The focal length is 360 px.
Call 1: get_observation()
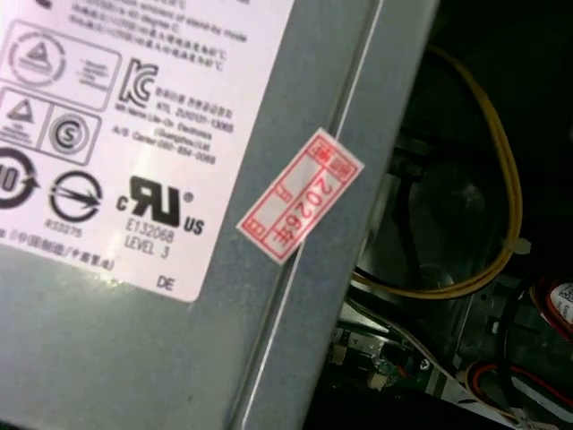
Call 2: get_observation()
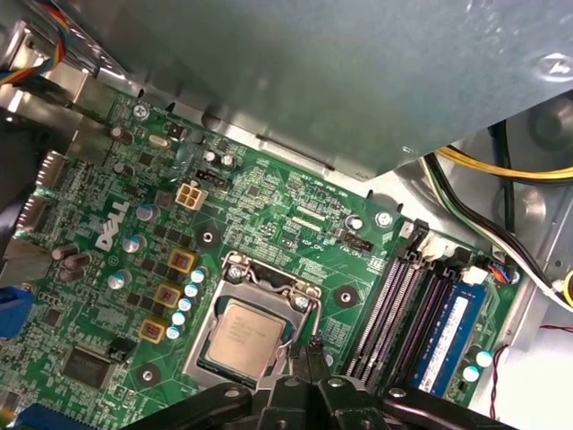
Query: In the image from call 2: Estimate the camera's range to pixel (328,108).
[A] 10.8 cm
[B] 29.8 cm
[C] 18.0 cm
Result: A
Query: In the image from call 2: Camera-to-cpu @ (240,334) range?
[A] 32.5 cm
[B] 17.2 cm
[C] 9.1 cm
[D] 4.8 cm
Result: B
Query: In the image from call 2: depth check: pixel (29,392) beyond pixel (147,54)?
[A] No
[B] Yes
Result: B
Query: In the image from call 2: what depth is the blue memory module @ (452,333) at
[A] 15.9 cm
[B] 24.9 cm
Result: A
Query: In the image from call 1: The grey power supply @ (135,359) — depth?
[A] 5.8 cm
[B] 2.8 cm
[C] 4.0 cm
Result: C
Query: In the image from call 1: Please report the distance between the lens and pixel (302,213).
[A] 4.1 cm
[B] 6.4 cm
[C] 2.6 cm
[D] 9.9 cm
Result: A
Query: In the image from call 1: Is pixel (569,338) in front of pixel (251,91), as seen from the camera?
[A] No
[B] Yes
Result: A
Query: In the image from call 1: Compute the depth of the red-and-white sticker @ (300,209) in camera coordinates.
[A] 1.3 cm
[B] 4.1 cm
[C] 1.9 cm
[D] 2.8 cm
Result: B
